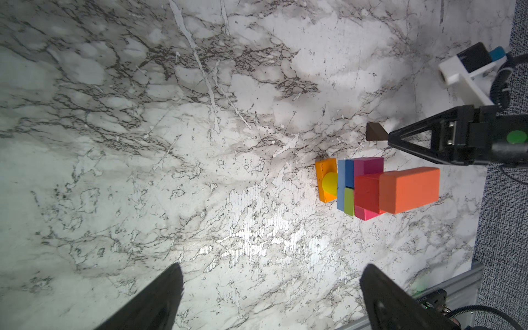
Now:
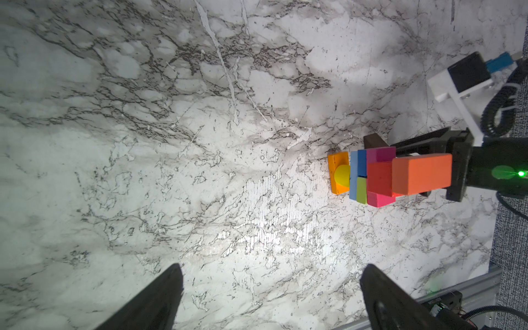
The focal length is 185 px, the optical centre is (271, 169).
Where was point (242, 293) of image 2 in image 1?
[226, 307]
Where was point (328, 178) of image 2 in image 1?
[316, 185]
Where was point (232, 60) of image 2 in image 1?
[211, 63]
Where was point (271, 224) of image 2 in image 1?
[256, 236]
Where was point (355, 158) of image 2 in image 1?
[342, 168]
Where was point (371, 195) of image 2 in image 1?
[358, 209]
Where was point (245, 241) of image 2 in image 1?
[229, 254]
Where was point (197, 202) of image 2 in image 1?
[176, 217]
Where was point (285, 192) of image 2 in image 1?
[272, 202]
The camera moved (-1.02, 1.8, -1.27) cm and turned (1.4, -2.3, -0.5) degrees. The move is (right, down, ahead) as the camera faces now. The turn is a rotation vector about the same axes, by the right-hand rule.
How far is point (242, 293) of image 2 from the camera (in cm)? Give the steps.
In image 1: (226, 307)
Lens distortion: small, but non-square pixels can throw off triangulation
Depth ≈ 26.0 cm
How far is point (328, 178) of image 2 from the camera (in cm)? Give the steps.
In image 1: (316, 185)
Lens distortion: small
Corrected for the turn = (316, 185) rotated by (-1.4, 2.3, 0.5) degrees = (324, 190)
Disparity in y = 190 - 178 = 12 px
Pixels from centre = 190 - 169 = 21 px
Depth = (focal length × move down - pixels from centre × move ahead) / disparity = (185 × 1.8 - 21 × (-1.27)) / 12 = (333 - (-26.67)) / 12 = 359.67 / 12 = 30.0 cm
